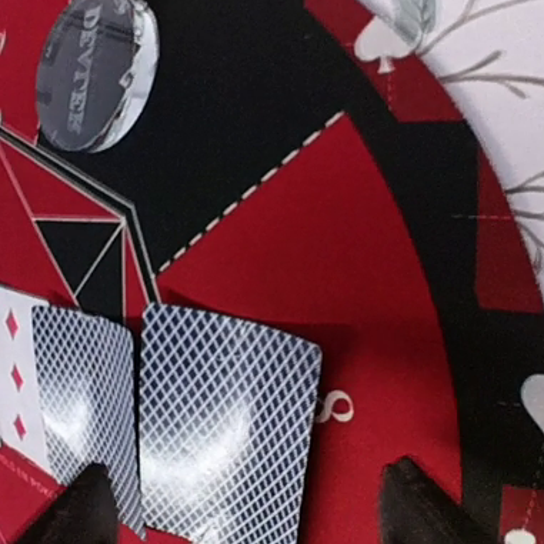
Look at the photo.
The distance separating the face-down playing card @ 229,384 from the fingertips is 4 cm.
